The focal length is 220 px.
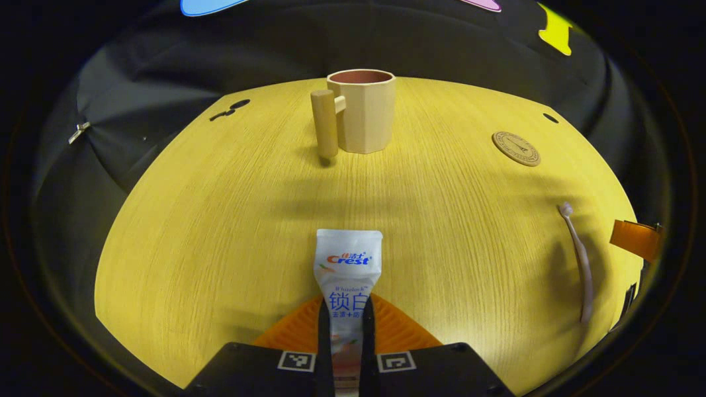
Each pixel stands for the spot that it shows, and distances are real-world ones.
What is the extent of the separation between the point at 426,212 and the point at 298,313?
147 mm

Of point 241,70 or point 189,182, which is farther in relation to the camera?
point 241,70

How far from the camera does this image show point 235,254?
169 millimetres

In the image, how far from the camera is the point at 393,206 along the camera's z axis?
199 millimetres

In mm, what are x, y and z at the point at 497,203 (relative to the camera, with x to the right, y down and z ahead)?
(160, 4, 194)

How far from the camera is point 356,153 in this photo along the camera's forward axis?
252 millimetres

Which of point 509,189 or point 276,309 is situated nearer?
point 276,309

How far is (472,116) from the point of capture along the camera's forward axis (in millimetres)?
320

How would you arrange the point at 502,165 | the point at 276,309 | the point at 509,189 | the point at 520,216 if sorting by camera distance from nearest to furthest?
the point at 276,309 < the point at 520,216 < the point at 509,189 < the point at 502,165

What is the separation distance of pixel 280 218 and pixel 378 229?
93 mm

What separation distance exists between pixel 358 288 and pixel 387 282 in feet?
0.130

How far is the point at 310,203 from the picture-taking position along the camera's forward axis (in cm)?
20.5

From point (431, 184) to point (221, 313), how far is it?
0.250 m

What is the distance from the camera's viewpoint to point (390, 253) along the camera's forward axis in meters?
0.167

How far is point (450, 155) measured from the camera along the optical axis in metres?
0.246

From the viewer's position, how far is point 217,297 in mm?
139

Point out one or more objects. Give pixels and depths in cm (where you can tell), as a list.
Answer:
- beige cup [360,110]: 20.4 cm
- yellow desktop [223,227]: 18.8 cm
- white toothpaste tube [348,264]: 13.1 cm
- round coaster [515,148]: 25.5 cm
- pale toothbrush [586,280]

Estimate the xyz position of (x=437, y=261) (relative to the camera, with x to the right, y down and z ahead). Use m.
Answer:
(0.071, 0.059, 0.160)
